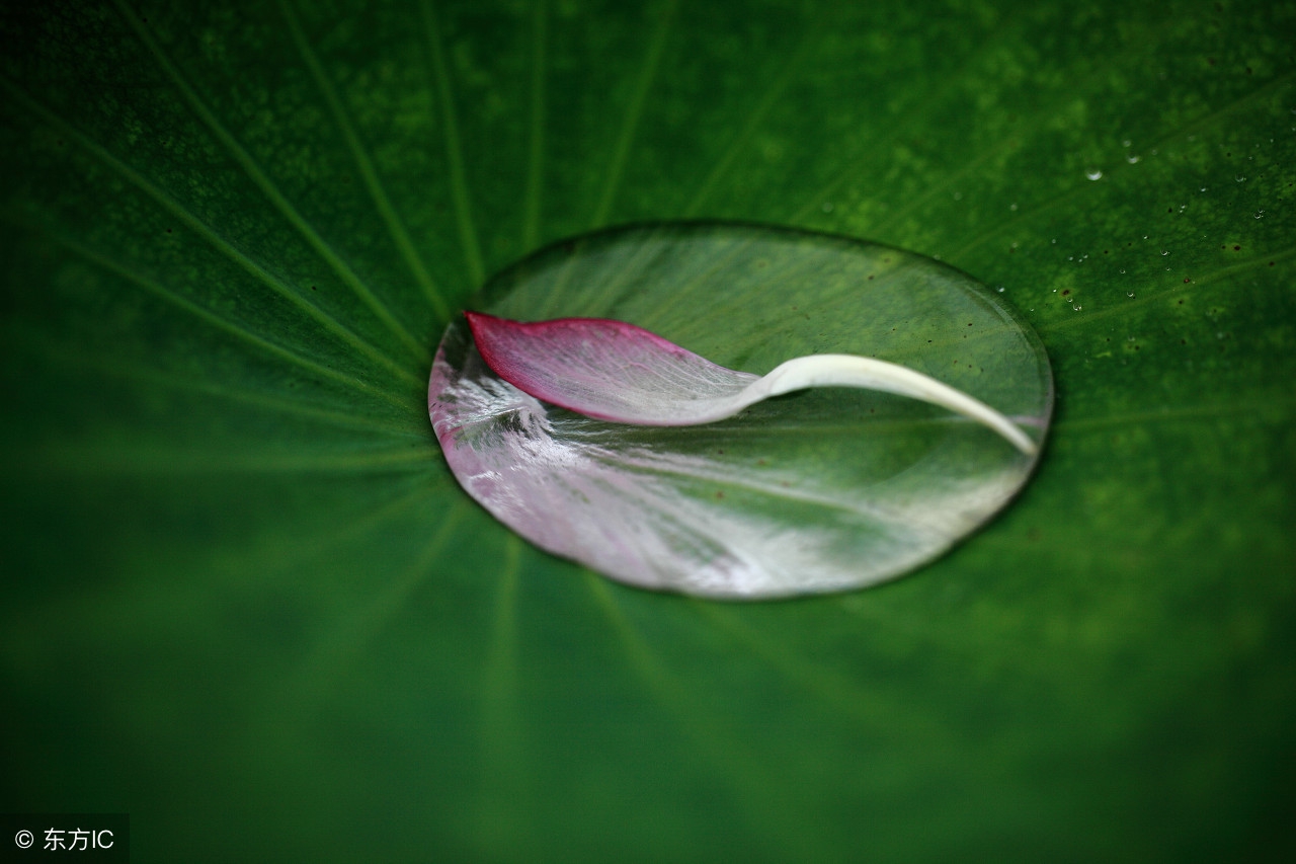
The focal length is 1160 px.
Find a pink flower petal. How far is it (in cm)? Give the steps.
Pixel: (683, 378)
Endpoints: (481, 355), (1033, 444)
Size in the image = √((1033 - 481)² + (444 - 355)²) = 559 px
Physical size ≈ 4.0 cm
Distance from the camera = focal length · physical size / size in the image = 1160 · 4.0 / 559 = 8.3 cm
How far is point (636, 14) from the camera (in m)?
0.103
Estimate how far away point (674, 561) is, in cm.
7.5
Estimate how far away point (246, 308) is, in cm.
8.3
